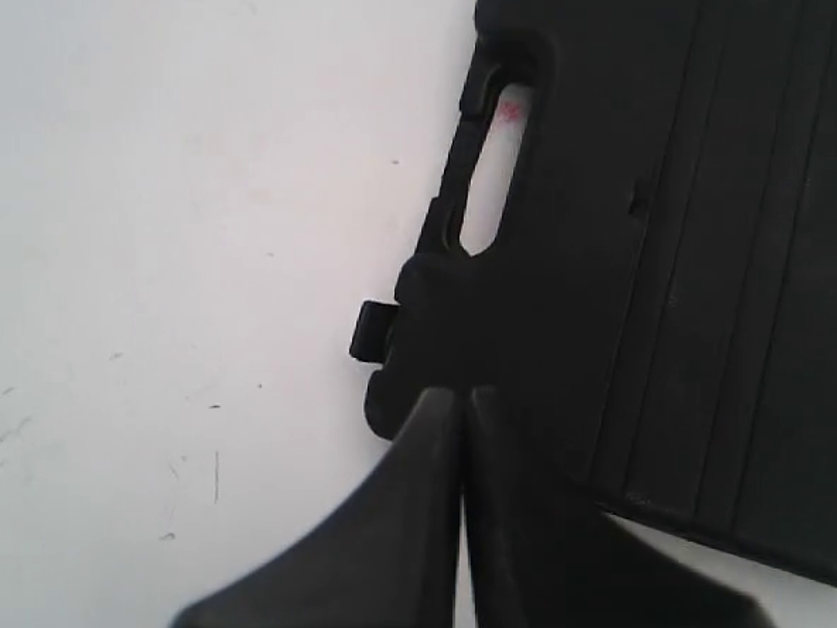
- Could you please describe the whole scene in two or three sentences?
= A white surface with small dark scuffs and marks fills the left side of the view, while a black case with a handle and ridged lines takes up much of the right. A small reddish mark can be seen through the handle opening. Two dark gripper fingers reach in from the bottom edge.
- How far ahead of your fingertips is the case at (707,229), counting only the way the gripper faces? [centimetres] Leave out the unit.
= 15.8
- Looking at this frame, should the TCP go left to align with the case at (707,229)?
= no
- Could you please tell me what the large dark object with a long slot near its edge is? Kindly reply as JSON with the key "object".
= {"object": "black plastic case with a carrying handle"}
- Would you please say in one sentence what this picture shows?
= A black plastic case with a built-in handle lies on a white, marked surface, with the dark fingers of a gripper in front of it.
